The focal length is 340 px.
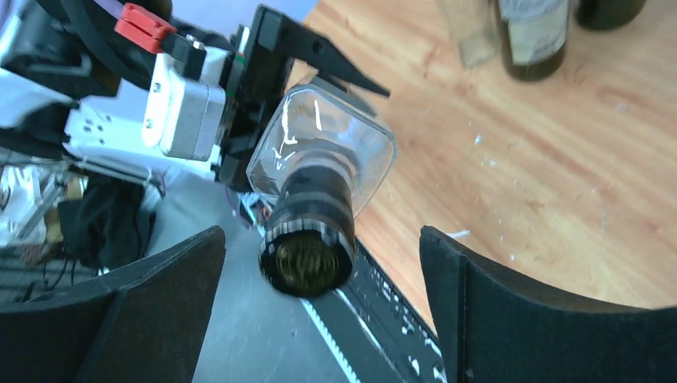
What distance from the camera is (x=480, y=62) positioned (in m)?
0.51

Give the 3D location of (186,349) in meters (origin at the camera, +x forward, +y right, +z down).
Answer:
(0.110, -0.048, 0.052)

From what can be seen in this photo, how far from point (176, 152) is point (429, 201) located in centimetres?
38.4

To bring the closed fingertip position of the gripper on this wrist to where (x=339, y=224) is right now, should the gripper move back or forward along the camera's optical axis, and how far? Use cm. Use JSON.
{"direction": "back", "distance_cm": 4.6}

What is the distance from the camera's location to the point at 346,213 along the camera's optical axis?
112 mm

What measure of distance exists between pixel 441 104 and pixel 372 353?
0.38 metres

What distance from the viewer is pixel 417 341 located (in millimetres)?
450

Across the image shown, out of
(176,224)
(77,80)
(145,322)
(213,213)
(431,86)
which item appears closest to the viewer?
(145,322)

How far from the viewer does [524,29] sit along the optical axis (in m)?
0.37

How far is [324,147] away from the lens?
6.82 inches

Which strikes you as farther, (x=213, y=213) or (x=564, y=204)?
(x=213, y=213)

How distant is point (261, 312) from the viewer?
0.59 metres

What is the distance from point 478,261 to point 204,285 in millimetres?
94

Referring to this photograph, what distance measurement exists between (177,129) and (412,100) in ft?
1.46

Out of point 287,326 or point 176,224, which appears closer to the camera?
point 287,326

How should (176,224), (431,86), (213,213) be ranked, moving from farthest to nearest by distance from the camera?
1. (176,224)
2. (213,213)
3. (431,86)

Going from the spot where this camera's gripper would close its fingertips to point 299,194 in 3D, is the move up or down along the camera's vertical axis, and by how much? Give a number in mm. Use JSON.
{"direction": "up", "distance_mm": 18}

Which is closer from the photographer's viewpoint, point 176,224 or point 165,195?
point 176,224

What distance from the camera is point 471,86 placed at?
50.6 cm

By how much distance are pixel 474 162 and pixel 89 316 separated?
478 millimetres

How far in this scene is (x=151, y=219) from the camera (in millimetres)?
823

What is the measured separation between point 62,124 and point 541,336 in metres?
0.55

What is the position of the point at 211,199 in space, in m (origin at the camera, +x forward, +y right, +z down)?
(0.734, -0.264, 0.022)

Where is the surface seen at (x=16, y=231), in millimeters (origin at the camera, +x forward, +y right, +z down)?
(1167, -1095, 145)

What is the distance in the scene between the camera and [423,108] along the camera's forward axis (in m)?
0.54

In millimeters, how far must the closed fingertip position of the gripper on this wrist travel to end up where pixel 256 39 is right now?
135

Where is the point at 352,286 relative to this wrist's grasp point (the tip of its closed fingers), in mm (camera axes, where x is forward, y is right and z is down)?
(368, 32, 126)
